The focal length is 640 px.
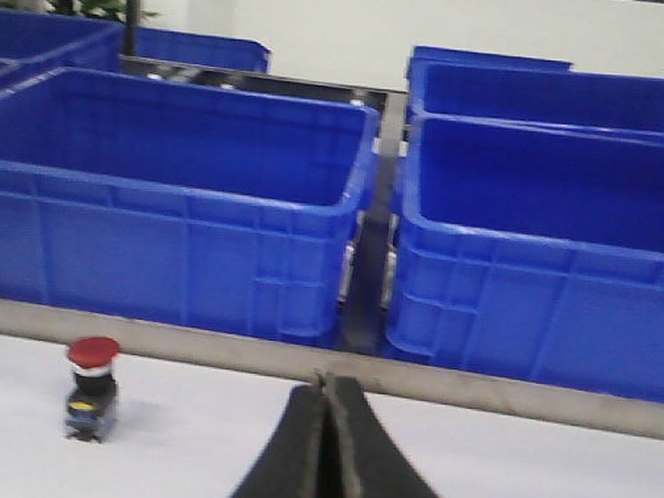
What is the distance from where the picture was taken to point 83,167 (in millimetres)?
876

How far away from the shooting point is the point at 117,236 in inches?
22.87

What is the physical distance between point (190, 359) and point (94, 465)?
0.160 m

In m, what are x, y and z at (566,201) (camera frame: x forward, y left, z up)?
(0.830, -0.296, 0.060)

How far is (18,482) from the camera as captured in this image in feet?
1.478

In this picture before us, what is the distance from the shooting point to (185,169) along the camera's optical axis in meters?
0.866

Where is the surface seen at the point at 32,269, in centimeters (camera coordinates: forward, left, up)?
(61.1, 28.6, -1.9)

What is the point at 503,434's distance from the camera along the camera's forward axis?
570 millimetres

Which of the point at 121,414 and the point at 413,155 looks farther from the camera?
the point at 413,155

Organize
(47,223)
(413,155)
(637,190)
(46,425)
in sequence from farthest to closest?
1. (637,190)
2. (413,155)
3. (47,223)
4. (46,425)

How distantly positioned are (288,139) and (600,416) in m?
0.481

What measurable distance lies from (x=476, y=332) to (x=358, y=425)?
1.662ft

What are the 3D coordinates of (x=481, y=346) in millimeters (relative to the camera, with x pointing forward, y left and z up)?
(590, -135, -89)

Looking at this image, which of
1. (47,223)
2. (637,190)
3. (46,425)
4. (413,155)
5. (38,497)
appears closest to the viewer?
(38,497)

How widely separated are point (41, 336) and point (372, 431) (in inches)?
24.11

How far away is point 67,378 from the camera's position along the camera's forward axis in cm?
57.3

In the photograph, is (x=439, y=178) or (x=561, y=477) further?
(x=439, y=178)

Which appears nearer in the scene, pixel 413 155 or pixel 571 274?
pixel 571 274

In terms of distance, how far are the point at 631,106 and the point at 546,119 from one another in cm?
13.0

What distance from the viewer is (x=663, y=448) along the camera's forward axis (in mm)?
580

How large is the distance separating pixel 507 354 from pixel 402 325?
3.84 inches

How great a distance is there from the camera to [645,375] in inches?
22.85

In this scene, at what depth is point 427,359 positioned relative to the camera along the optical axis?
1.988ft
